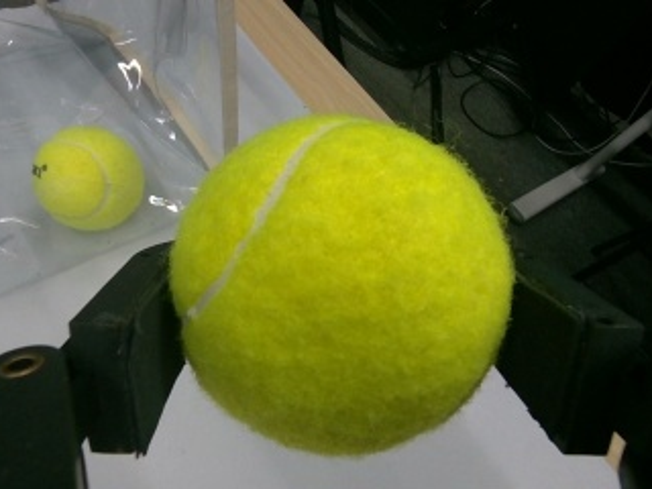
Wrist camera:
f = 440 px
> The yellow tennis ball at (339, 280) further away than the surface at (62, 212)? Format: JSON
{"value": false}
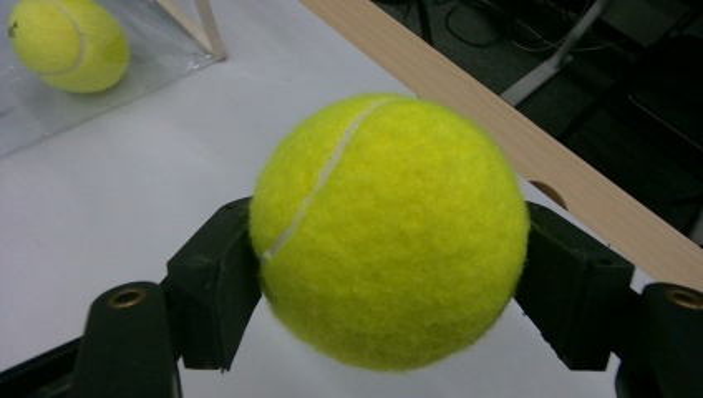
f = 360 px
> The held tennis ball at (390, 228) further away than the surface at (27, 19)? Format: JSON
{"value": false}
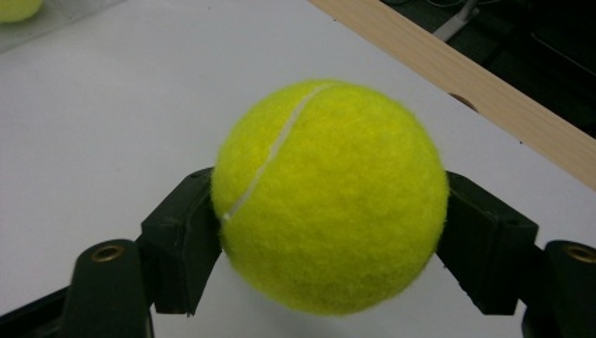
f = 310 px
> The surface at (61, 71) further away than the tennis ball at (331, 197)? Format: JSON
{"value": true}
